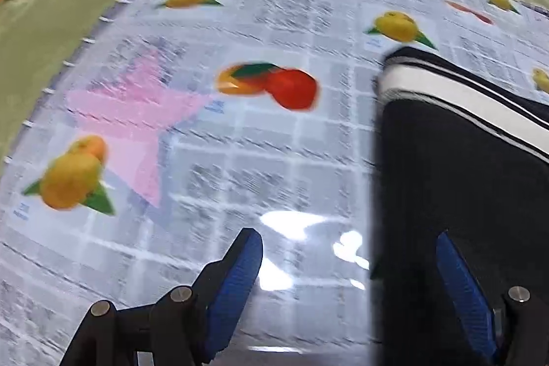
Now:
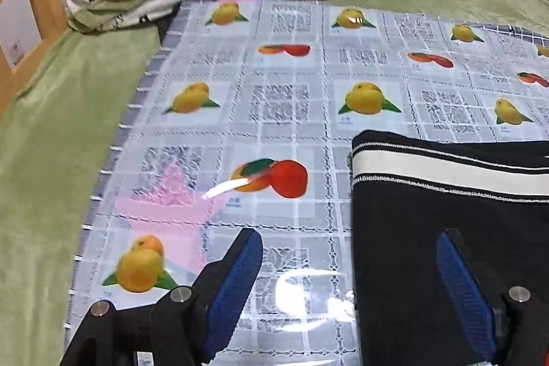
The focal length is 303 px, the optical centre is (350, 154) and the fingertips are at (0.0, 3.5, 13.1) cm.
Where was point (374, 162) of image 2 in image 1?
[415, 81]
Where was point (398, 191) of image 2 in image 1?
[441, 123]
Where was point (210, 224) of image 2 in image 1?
[177, 130]
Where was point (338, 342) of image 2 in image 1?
[340, 326]
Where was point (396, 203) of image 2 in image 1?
[438, 138]
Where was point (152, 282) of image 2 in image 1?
[81, 198]
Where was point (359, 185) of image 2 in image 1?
[393, 104]
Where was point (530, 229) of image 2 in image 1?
out of view
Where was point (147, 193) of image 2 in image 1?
[107, 85]
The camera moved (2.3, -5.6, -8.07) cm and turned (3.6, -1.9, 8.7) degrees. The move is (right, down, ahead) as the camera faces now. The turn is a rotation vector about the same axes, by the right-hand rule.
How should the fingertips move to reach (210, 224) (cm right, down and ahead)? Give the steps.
Same point in image 1: (177, 130)
Lens distortion: too large to triangulate
Depth: about 26.9 cm
Right of the camera: about -13.7 cm
Down from the camera: about 6.8 cm
From the fingertips = (right, down, depth) - fingertips = (-13.7, 6.8, 26.9) - (0.0, 3.5, 13.1) = (-13.7, 3.3, 13.8) cm
Would the fingertips close on that exact spot? no
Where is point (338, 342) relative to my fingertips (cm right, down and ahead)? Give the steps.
Same point in image 1: (340, 326)
Lens distortion: too large to triangulate
Depth: about 21.6 cm
Right of the camera: about -1.0 cm
Down from the camera: about 15.5 cm
From the fingertips = (right, down, depth) - fingertips = (-1.0, 15.5, 21.6) - (0.0, 3.5, 13.1) = (-1.0, 12.0, 8.5) cm
Would the fingertips close on that exact spot? no
